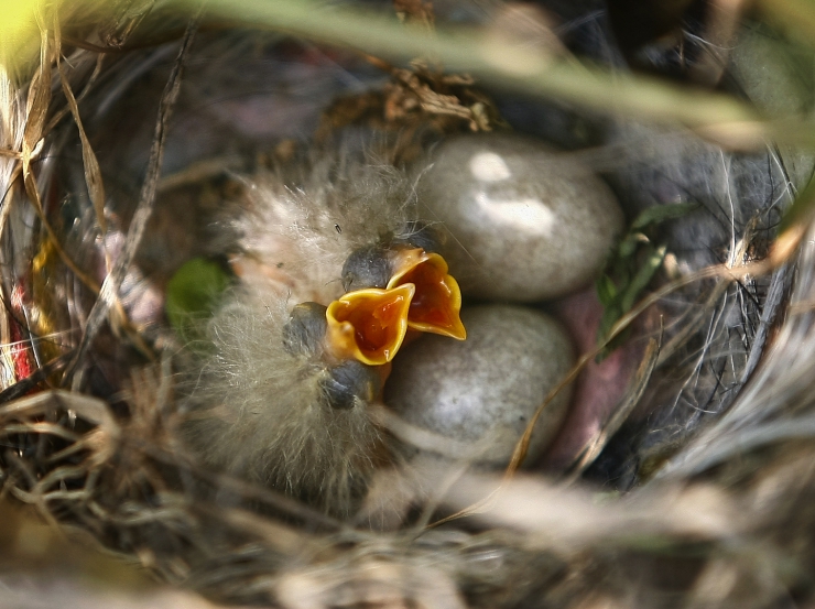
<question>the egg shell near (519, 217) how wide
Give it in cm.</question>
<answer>1.6 cm</answer>
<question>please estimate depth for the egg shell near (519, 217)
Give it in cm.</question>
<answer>9.3 cm</answer>
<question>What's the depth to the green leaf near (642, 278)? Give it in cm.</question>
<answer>9.8 cm</answer>
